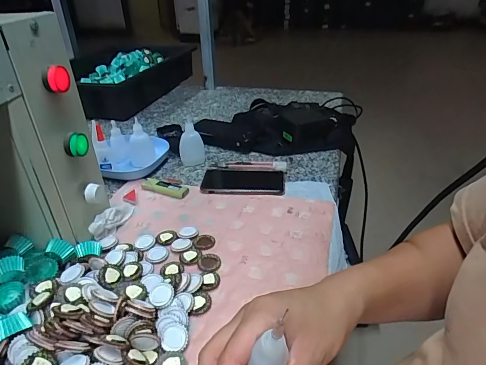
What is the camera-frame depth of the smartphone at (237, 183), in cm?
60.6
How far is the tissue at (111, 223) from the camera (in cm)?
50.5
